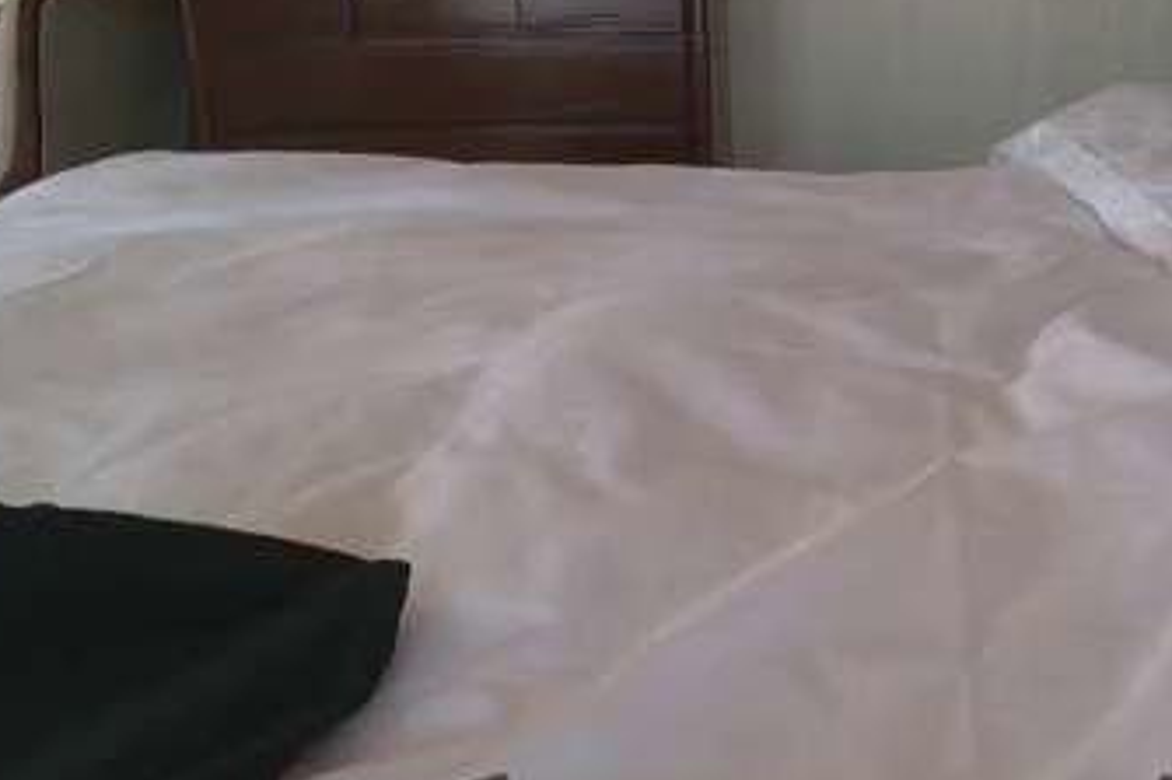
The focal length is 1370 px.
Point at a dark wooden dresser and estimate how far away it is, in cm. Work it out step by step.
Pixel: (442, 40)
Opposite edges: (187, 40), (718, 40)
Apparent size = 718 - 187 = 531 px
True size ~ 114.8 cm
Distance = focal length * true size / apparent size = 1370 * 114.8 / 531 = 296.2 cm
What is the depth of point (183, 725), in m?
0.45
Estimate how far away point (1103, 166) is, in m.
1.25
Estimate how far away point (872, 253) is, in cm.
101.3
